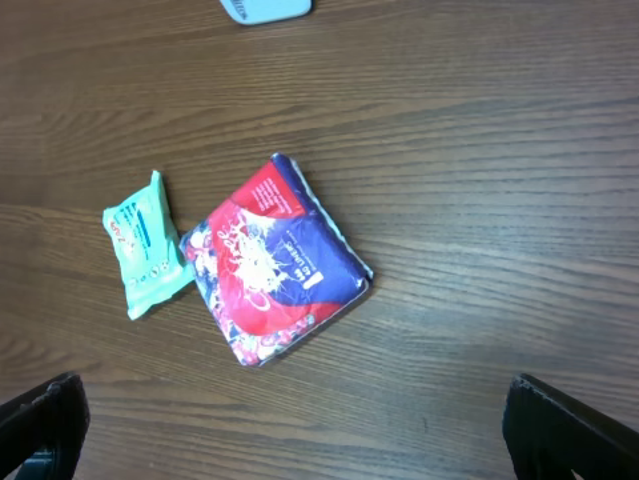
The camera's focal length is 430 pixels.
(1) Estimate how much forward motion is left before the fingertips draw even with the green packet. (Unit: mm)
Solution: 296 mm
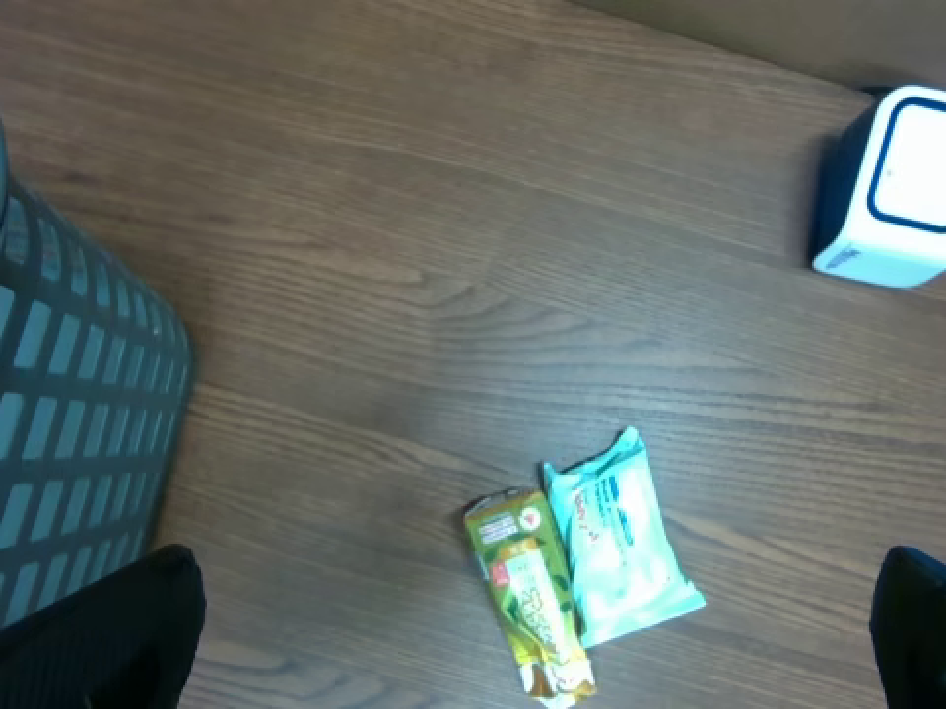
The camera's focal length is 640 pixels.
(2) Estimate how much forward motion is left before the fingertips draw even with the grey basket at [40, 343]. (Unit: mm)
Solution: 154 mm
